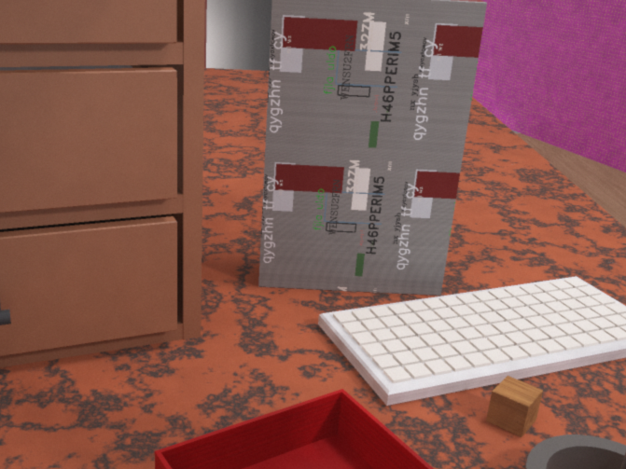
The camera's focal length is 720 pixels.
Comparing point x=263, y=78 and the cube at pixel x=514, y=406, the more distant object is point x=263, y=78.
Comparing point x=253, y=216 with the keyboard at pixel x=486, y=337, the nearer to the camera is the keyboard at pixel x=486, y=337.
In this photo, of point x=346, y=169 and point x=46, y=296, the one closer to the camera is point x=46, y=296.
